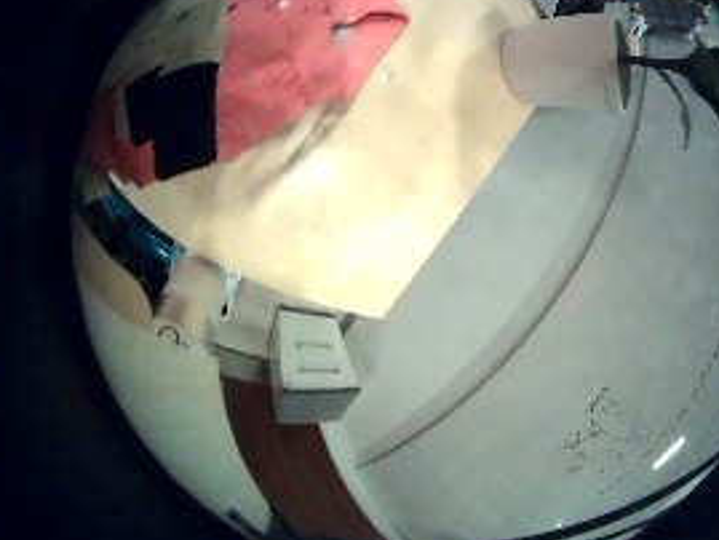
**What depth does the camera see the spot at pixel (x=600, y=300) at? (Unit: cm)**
That's 31.6 cm.

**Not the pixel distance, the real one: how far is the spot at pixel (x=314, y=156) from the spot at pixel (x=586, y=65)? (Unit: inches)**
Looks like 15.6 in.

